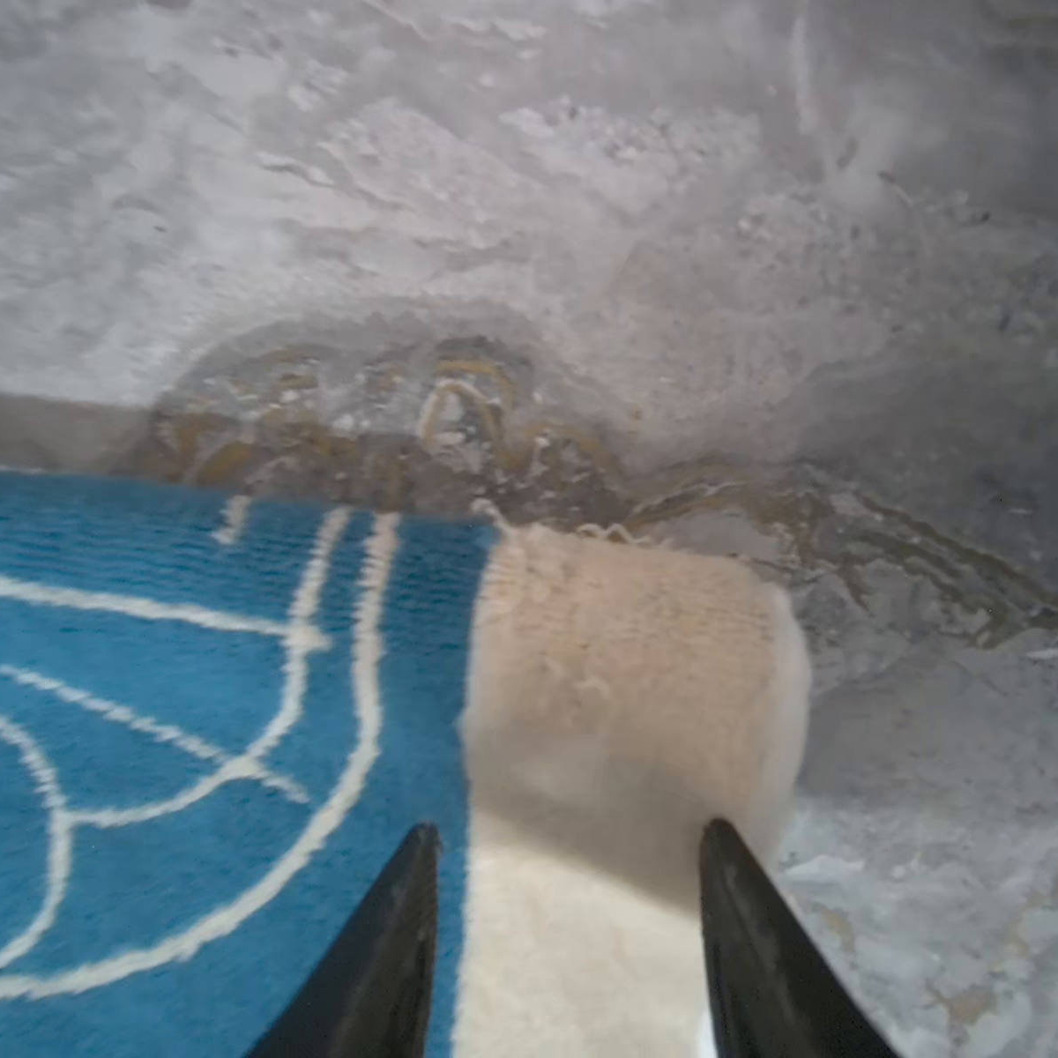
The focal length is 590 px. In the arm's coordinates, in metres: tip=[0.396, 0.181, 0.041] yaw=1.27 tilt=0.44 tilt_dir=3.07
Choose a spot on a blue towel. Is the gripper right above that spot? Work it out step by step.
Blue towel: pixel (112, 707)
Where the gripper would land: (571, 816)
Error right in the picture ≈ -0.088 m
Error up in the picture ≈ 0.016 m
Picture right, in the arm's axes = (cos(yaw), sin(yaw)) = (cos(1.27), sin(1.27)) = (0.296, 0.955)
Picture up, in the arm's axes = (-sin(yaw), cos(yaw)) = (-0.955, 0.296)
Move = error right * picture right + error up * picture up = -0.088 * (0.296, 0.955) + 0.016 * (-0.955, 0.296) = (-0.041, -0.079) m
Target = tip + move = (0.396, 0.181) + (-0.041, -0.079) = (0.355, 0.102) m
Distance to move = sqrt((-0.041)^2 + (-0.079)^2) = 0.089 m
Lined up (within 0.02 m)? 0.089 >= 0.02, so no
